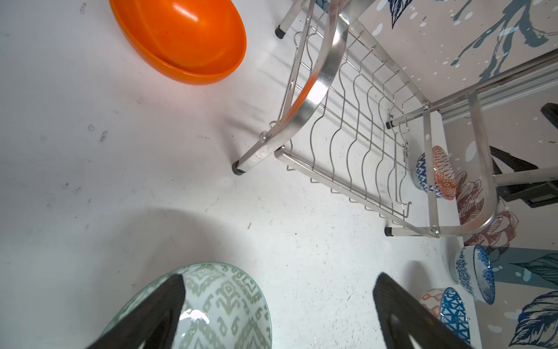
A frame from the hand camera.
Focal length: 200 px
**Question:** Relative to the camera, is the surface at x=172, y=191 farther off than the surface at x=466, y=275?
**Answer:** no

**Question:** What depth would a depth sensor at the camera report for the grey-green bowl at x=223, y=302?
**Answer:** approximately 18.6 cm

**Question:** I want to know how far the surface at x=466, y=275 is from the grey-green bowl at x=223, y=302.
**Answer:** approximately 53.8 cm

